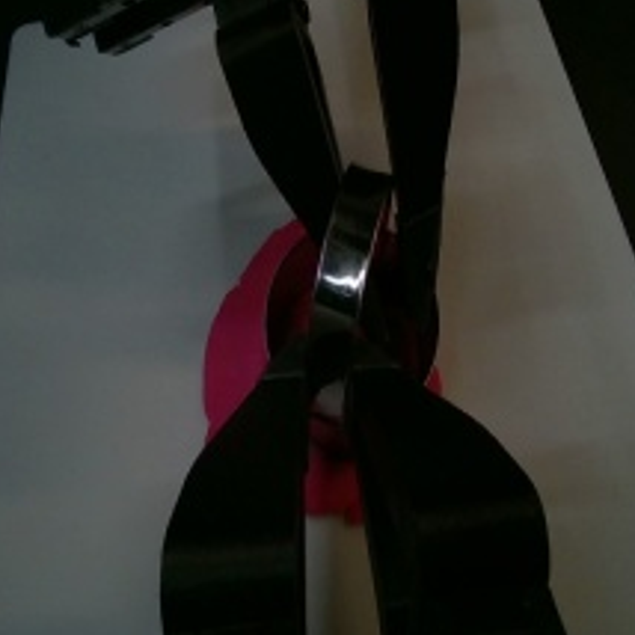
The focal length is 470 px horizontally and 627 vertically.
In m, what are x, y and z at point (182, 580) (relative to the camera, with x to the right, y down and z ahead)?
(-0.020, 0.030, 0.069)

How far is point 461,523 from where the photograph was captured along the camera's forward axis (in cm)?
7.2

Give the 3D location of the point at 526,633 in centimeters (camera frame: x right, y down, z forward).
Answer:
(3.1, 3.5, 6.7)

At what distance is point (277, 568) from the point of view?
70mm

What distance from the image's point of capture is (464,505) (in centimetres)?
7.4

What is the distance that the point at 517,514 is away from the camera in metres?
0.07

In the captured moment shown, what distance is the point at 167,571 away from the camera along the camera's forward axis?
0.229 ft

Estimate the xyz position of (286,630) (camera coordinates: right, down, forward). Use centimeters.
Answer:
(-0.5, 3.5, 6.9)

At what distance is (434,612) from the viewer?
71mm

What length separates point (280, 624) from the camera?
6.9cm

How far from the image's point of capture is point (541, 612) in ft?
0.23

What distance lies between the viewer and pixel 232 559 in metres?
0.07
